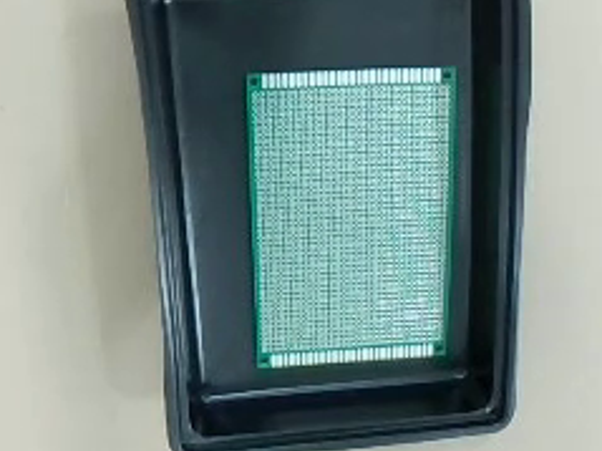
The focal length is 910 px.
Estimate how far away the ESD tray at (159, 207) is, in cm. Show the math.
Actual span ≈ 13.4 cm
Edges: (155, 211), (521, 176)
Apparent span = √((521 − 155)² + (211 − 176)²) = 368 px
Depth = focal length × actual span ÷ apparent span = 910 × 13.4 ÷ 368 = 33.1 cm
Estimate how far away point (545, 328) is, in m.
0.370
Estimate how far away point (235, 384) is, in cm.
37.5
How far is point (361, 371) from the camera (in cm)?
37.4
